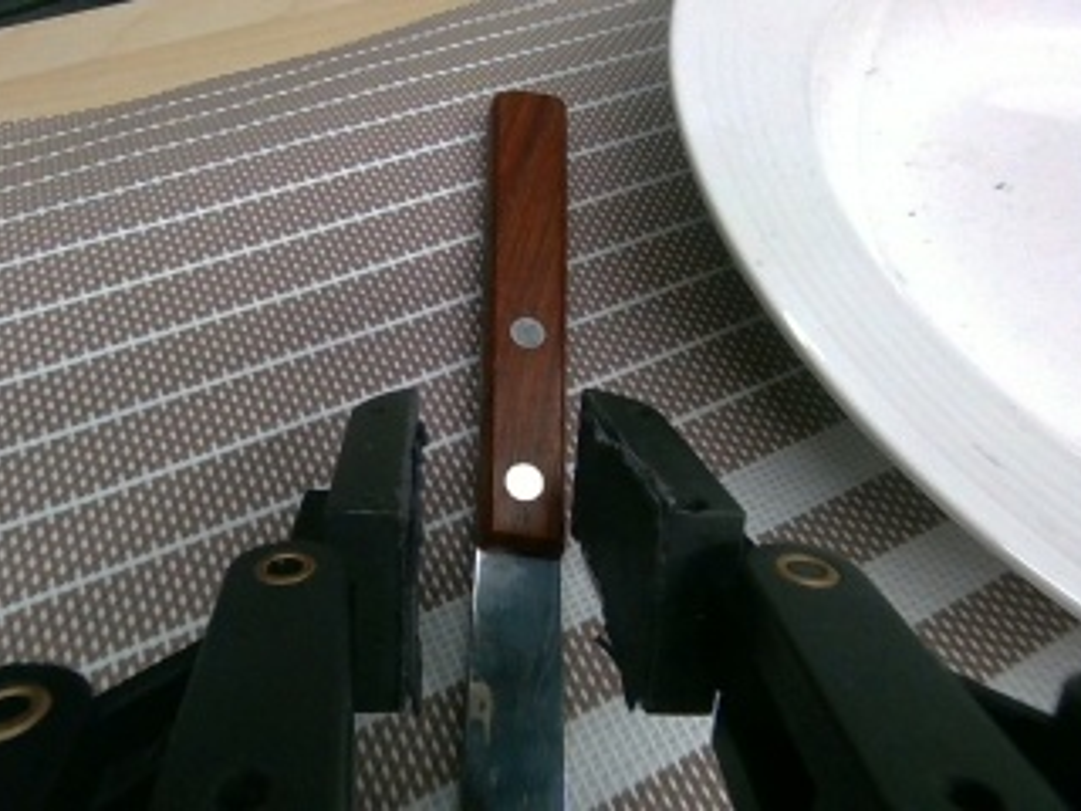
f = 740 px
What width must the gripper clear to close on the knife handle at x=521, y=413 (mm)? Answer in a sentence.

The span of the knife handle at x=521, y=413 from edge to edge is 11 mm.

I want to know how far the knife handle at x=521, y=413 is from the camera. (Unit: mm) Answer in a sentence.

The depth at the knife handle at x=521, y=413 is 100 mm.

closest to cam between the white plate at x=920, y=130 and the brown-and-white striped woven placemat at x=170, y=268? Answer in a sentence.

Between the brown-and-white striped woven placemat at x=170, y=268 and the white plate at x=920, y=130, the nearer to the camera turns out to be the brown-and-white striped woven placemat.

